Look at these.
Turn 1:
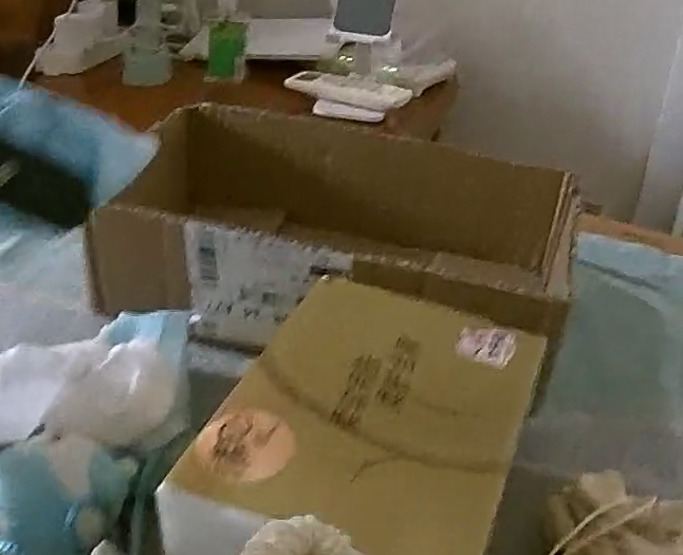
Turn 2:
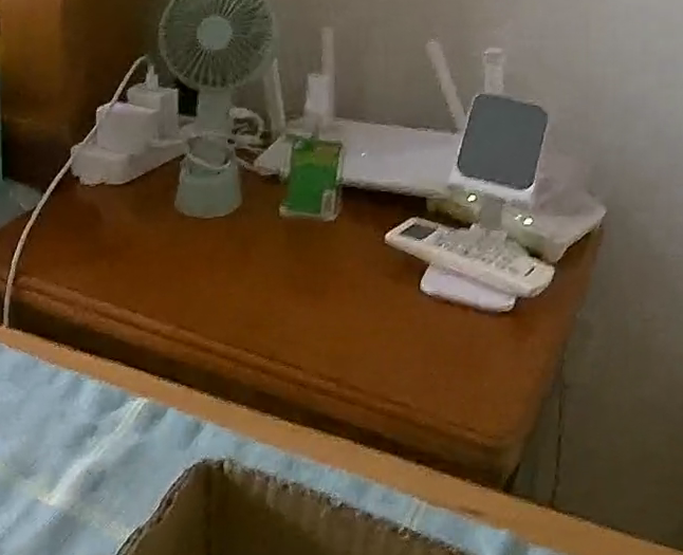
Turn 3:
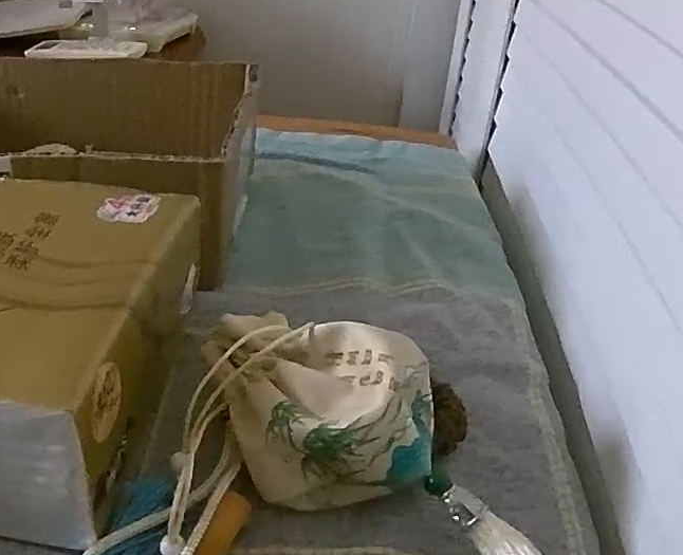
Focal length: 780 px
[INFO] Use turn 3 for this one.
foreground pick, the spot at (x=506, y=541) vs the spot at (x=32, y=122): The spot at (x=506, y=541).
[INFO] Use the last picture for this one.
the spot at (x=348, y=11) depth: 102 centimeters.
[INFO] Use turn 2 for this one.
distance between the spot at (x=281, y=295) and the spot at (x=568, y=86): 39 centimeters.
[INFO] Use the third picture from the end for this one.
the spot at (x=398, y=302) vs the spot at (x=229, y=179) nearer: The spot at (x=398, y=302).
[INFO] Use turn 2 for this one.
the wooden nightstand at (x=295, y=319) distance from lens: 56 centimeters.
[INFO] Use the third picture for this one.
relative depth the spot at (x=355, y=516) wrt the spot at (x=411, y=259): -14 centimeters.
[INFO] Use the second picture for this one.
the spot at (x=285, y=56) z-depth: 87 centimeters.
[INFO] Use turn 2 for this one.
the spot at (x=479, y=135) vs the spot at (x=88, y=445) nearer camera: The spot at (x=88, y=445).
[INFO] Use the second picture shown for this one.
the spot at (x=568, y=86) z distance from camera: 77 centimeters.
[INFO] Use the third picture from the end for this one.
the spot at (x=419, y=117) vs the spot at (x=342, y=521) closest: The spot at (x=342, y=521).
